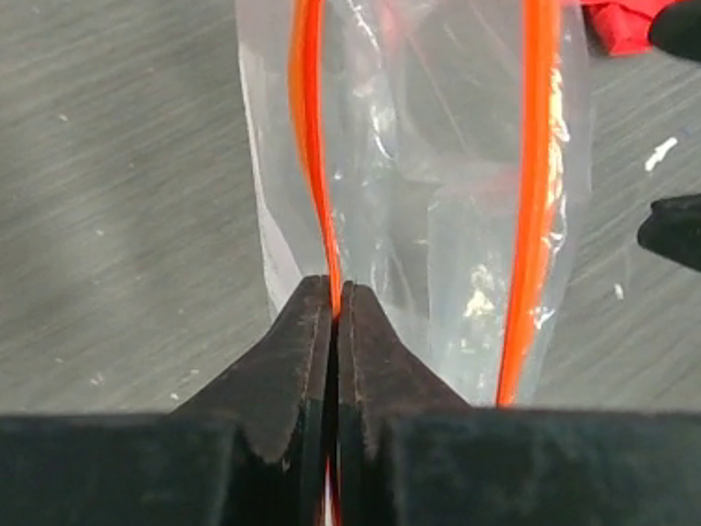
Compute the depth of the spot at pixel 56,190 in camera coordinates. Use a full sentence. The camera sees the spot at pixel 56,190 at a depth of 30.9 cm.
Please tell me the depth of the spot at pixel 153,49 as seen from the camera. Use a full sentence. The spot at pixel 153,49 appears at a camera distance of 32.9 cm.
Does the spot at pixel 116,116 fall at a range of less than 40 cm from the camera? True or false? True.
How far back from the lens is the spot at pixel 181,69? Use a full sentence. The range from the camera to the spot at pixel 181,69 is 33.3 cm.
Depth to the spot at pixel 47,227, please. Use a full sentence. Looking through the camera, the spot at pixel 47,227 is about 30.7 cm away.
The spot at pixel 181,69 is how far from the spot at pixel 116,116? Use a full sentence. The distance of the spot at pixel 116,116 from the spot at pixel 181,69 is about 3.8 cm.
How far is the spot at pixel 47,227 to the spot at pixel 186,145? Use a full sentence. The straight-line distance between the spot at pixel 47,227 and the spot at pixel 186,145 is 7.1 cm.
